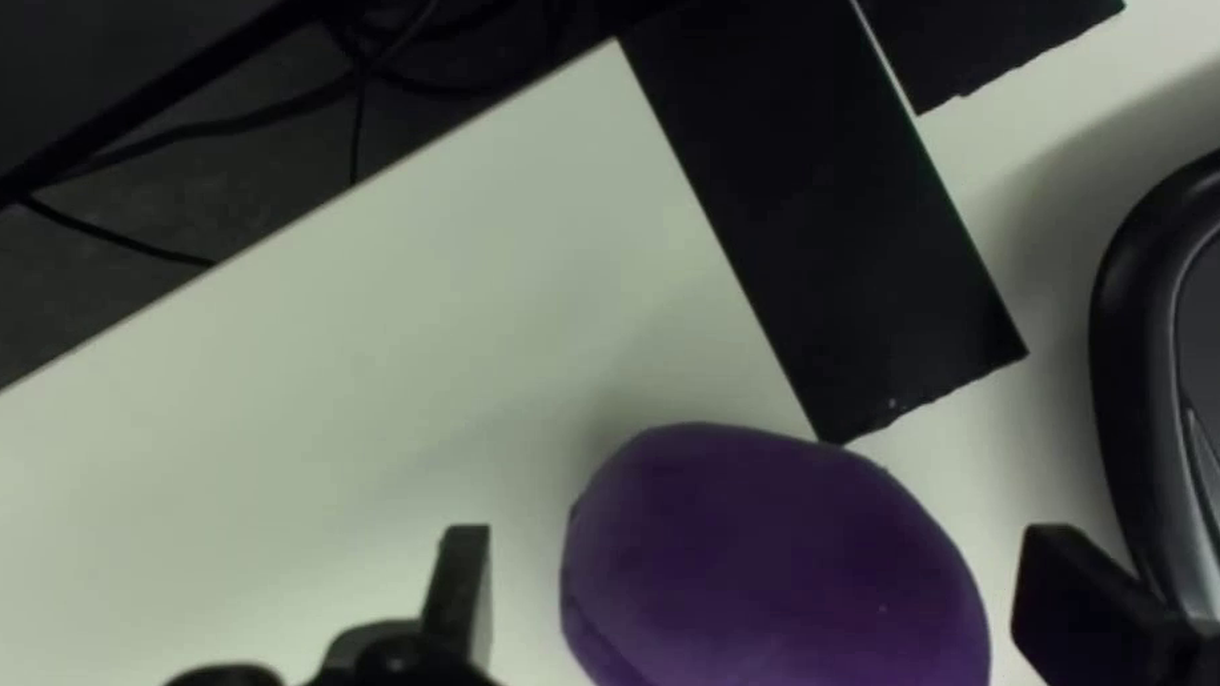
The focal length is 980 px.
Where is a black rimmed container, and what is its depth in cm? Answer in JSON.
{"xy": [1138, 352], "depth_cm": 19.2}
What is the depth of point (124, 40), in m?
0.22
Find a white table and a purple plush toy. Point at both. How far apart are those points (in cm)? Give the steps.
White table: at (344, 404), depth ~ 22.8 cm
Purple plush toy: at (777, 590), depth ~ 16.9 cm
Offset across the image ~ 9.4 cm
Depth offset = 22.8 - 16.9 = 5.9 cm
Straight-line distance = sqrt(offset across the image**2 + depth offset**2) = sqrt(9.4**2 + 5.9**2) = 11.1 cm
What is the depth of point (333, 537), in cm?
23.1
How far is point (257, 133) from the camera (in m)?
1.05
